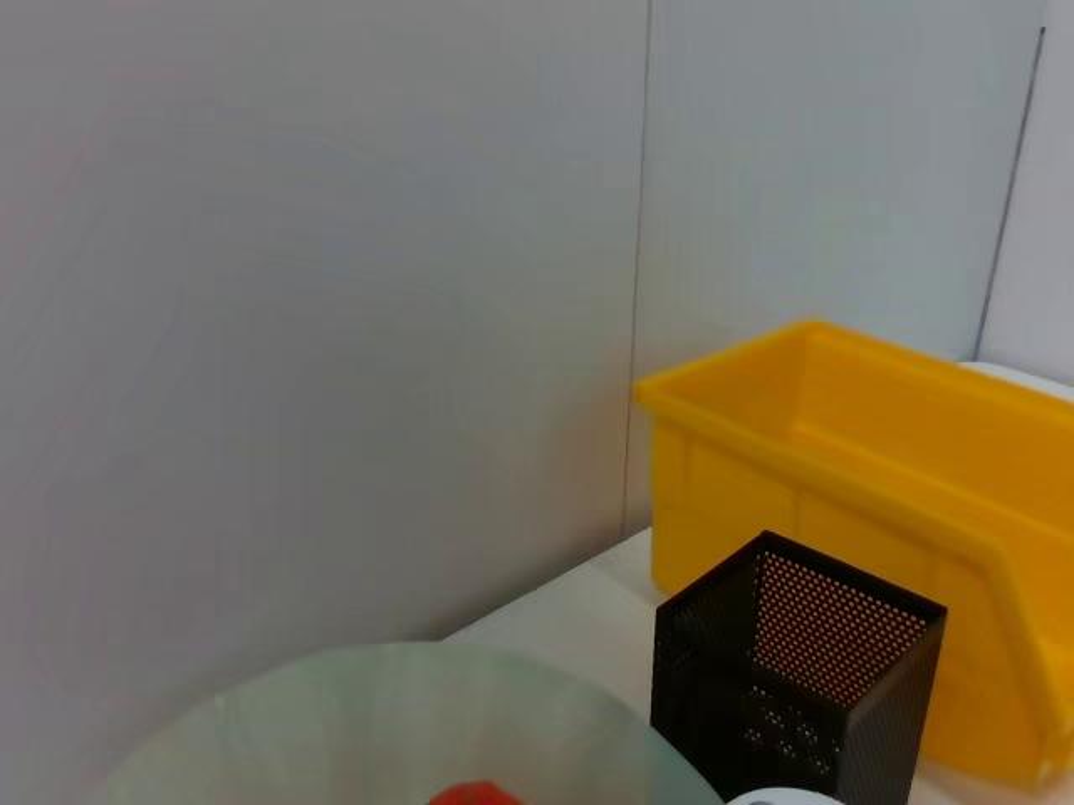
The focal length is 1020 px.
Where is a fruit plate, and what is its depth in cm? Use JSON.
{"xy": [405, 723], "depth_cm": 40.3}
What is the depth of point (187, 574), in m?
0.410
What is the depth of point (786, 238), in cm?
60.9
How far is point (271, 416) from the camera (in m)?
0.411
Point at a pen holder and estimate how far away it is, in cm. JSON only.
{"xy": [789, 688], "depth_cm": 31.4}
